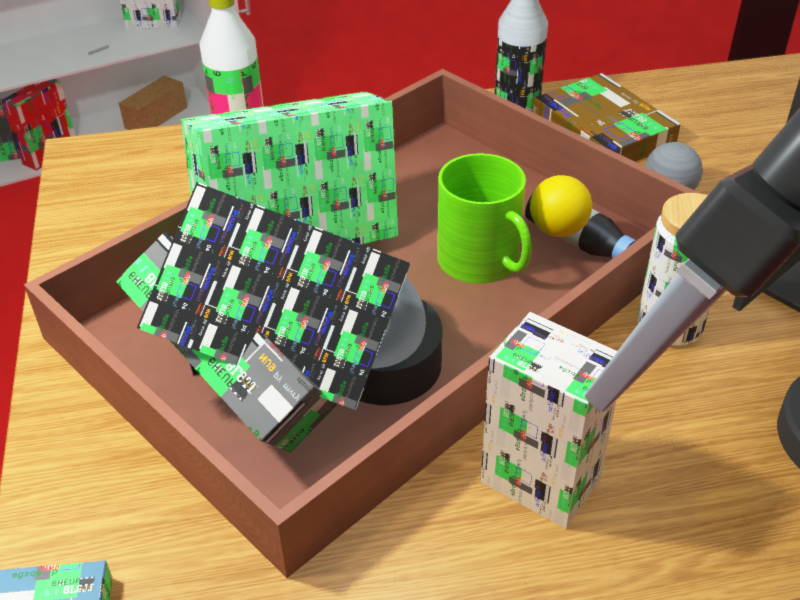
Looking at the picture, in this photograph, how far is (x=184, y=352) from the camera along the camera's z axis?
87.2 cm

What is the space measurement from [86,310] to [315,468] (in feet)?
1.065

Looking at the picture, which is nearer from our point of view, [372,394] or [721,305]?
[372,394]

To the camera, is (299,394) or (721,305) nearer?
(299,394)

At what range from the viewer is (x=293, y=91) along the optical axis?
10.095ft

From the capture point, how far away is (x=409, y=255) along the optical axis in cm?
110.9

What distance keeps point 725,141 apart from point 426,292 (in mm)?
493

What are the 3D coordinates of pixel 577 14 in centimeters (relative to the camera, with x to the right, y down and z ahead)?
(62.4, -100.4, 344.0)

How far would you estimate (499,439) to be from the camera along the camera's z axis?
823 millimetres

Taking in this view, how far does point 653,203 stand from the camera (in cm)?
111.1

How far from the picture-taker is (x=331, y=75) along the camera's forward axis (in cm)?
314.8

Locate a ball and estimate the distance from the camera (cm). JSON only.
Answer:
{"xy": [677, 163], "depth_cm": 113.7}

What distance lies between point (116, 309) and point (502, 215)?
423mm

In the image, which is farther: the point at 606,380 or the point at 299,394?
the point at 299,394

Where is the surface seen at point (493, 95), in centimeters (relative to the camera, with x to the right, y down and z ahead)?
(11.7, -25.6, 122.6)

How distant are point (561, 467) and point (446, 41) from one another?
106.63 inches

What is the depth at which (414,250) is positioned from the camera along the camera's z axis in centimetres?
111.6

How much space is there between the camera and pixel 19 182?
2732mm
